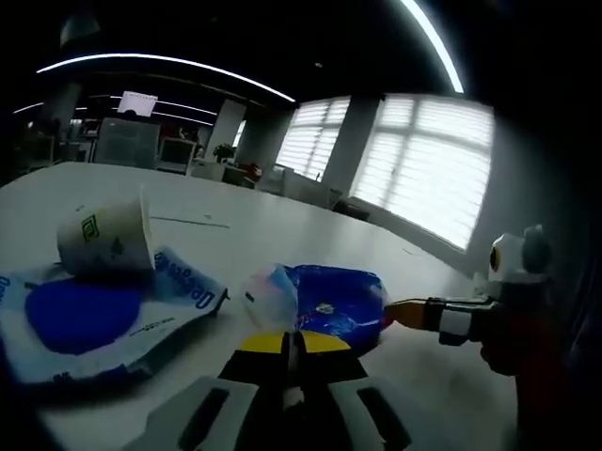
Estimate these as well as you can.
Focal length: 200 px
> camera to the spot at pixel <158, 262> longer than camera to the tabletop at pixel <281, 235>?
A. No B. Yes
A
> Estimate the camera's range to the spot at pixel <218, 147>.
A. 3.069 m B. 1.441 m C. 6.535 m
A
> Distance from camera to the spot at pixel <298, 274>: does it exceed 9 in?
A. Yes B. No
B
